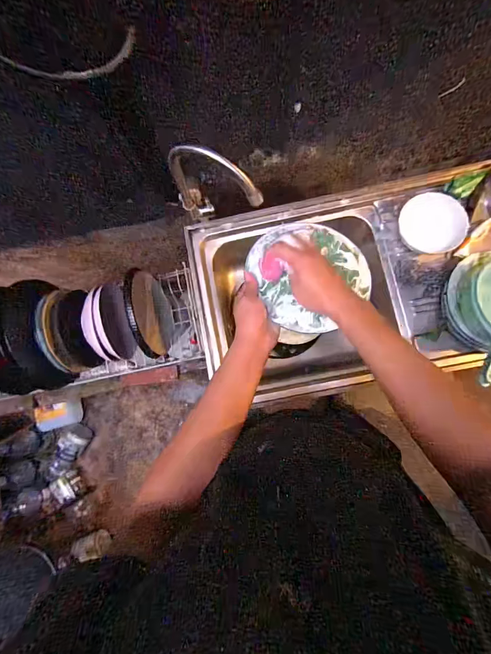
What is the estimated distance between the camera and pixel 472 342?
2.257 ft

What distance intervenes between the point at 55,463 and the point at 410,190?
5.383 ft

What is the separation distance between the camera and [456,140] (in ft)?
2.503

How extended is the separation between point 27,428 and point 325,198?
146.1 centimetres

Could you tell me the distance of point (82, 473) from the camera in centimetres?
144.7

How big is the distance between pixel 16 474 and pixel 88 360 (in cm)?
88.2

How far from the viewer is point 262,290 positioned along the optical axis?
0.537m

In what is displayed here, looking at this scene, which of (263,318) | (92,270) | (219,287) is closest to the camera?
(263,318)

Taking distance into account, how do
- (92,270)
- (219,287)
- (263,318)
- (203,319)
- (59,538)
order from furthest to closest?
(59,538)
(92,270)
(219,287)
(203,319)
(263,318)

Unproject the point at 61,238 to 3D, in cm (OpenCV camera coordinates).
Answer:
(-55.0, -26.4, 97.1)

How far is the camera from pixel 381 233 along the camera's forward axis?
31.49 inches

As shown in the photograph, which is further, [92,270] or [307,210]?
[92,270]

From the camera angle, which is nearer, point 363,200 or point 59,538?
point 363,200

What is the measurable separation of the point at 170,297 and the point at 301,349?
1.323 feet

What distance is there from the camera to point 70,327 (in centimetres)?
80.6

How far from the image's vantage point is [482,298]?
674 millimetres

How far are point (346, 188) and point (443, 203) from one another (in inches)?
8.48

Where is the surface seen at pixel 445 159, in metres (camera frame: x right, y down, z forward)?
(0.495, -0.416, 0.806)

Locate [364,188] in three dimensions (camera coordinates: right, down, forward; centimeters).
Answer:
(29.6, -34.3, 80.7)

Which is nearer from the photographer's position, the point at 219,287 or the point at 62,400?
the point at 219,287

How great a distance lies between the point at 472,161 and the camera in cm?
78.3

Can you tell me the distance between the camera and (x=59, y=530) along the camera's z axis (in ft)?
4.512

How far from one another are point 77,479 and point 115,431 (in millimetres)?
241
